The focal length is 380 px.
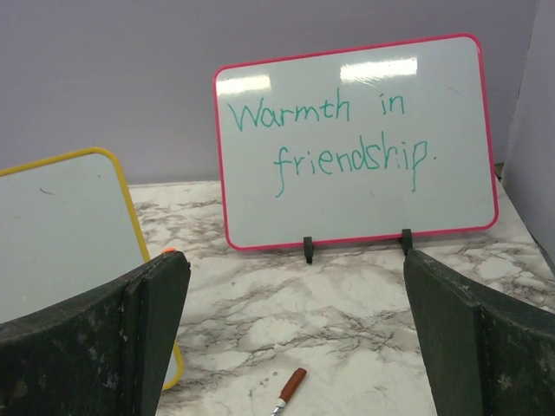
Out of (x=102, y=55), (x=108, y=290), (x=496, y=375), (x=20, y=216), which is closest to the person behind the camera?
(x=496, y=375)

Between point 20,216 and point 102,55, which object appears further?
point 102,55

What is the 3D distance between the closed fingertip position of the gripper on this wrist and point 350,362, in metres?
0.345

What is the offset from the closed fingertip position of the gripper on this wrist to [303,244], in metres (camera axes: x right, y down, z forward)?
(0.034, 0.038, 0.437)

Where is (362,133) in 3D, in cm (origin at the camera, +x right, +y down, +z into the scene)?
(13.1, -11.4, 57.1)

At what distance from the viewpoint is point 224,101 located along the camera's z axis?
613mm

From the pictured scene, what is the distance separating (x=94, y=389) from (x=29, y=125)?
2.966ft

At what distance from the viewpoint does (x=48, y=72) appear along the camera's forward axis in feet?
2.448

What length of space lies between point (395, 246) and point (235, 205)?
260 mm

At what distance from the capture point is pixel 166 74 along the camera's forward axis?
0.714m

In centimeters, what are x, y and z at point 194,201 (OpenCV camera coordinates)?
(-16.5, -1.3, 77.4)

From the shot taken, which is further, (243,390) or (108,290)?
(243,390)

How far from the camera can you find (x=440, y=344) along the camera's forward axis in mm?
105

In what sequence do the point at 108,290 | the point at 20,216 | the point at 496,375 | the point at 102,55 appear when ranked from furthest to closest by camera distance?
the point at 102,55, the point at 20,216, the point at 108,290, the point at 496,375

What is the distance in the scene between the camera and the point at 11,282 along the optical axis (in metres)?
0.383

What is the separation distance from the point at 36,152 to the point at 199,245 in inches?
18.95

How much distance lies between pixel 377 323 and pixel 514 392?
0.435 m

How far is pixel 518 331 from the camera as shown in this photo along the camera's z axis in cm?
6.7

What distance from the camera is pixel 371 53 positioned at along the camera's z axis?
1.865 ft

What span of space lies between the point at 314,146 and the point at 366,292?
23.3 cm

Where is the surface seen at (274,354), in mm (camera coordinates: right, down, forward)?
(-3, 183, 469)

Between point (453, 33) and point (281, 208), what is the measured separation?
1.223 ft

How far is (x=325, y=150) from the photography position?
0.581 meters

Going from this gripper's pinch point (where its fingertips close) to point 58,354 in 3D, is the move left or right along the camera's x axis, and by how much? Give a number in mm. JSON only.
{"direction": "left", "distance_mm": 49}

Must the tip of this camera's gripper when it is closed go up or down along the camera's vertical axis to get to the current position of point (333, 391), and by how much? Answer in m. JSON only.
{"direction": "down", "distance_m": 0.188}

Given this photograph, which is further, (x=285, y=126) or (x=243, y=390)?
(x=285, y=126)

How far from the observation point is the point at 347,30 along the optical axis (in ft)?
2.041
